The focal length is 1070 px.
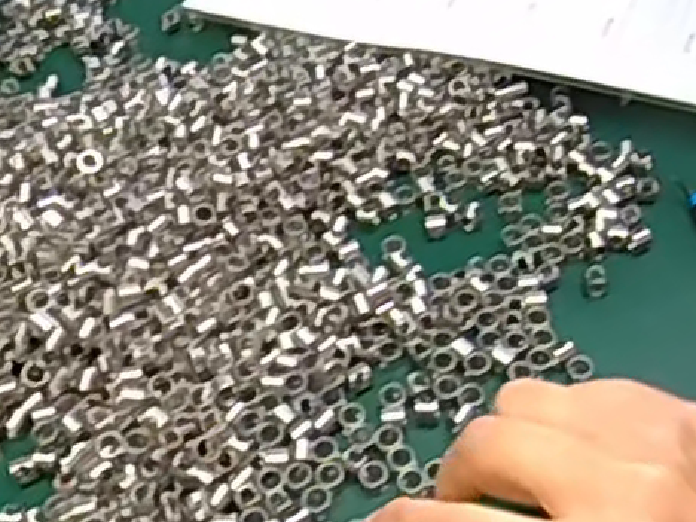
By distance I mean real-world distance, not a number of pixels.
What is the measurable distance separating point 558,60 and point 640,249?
0.375ft

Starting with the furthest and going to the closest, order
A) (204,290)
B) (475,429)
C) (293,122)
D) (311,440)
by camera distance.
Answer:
(293,122)
(204,290)
(311,440)
(475,429)

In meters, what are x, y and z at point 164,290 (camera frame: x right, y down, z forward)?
(-0.075, 0.012, 0.453)

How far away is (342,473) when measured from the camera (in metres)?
0.402

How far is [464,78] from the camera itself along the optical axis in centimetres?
51.8

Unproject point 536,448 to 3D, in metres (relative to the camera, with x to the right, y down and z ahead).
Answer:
(0.049, 0.048, 0.279)

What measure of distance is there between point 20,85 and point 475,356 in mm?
297

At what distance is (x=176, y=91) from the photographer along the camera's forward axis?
53.7 cm

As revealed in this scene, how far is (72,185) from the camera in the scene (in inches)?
19.38

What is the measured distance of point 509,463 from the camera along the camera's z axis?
279 millimetres

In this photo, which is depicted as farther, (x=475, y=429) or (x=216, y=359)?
(x=216, y=359)

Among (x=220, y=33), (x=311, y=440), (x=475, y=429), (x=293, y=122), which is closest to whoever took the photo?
(x=475, y=429)

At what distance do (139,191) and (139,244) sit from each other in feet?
0.100

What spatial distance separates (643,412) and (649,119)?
23.2cm

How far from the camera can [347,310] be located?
0.441 meters

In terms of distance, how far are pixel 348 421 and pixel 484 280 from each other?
8.3 centimetres

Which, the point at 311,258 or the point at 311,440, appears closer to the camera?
the point at 311,440

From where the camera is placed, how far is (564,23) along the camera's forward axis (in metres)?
0.523

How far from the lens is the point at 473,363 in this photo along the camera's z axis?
423 millimetres

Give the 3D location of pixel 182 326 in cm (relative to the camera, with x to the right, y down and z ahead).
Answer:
(-6.5, 2.5, 43.8)

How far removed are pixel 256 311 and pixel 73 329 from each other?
2.83 inches

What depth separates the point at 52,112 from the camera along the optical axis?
1.773 ft

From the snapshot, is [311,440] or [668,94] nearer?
[311,440]
